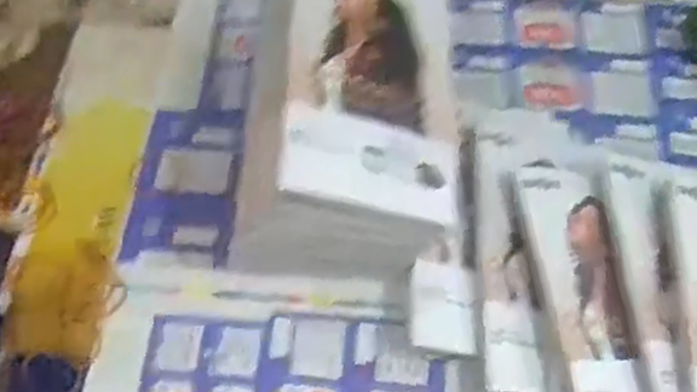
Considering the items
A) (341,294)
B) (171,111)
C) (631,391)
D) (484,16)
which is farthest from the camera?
(484,16)

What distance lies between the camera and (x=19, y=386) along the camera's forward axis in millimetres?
489

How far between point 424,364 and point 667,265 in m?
0.154

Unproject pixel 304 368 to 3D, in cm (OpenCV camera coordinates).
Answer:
(-2.5, 9.8, 50.1)

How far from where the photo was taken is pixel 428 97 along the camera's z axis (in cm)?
51.7

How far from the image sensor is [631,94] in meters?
0.638

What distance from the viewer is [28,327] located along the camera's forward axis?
19.93 inches

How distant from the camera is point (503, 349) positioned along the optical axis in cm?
49.3

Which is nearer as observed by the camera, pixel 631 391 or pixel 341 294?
pixel 631 391

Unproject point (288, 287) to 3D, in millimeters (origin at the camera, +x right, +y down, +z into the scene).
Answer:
(-36, 55, 531)

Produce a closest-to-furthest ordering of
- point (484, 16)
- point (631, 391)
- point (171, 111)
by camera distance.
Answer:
point (631, 391) < point (171, 111) < point (484, 16)

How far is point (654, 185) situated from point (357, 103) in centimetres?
20.3

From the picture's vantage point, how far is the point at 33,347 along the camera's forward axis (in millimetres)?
500

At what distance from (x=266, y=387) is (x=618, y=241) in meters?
0.224

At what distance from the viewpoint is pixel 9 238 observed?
1.807ft

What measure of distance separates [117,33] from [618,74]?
1.197ft

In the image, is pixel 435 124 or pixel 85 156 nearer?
pixel 435 124

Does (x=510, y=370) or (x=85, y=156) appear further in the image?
(x=85, y=156)

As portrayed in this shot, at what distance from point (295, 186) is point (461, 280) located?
0.419ft

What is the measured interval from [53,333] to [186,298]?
7.8 centimetres

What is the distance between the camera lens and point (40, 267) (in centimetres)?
52.8

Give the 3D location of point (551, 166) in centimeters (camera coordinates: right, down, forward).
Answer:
(12.8, -1.9, 56.3)

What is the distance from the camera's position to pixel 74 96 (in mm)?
612
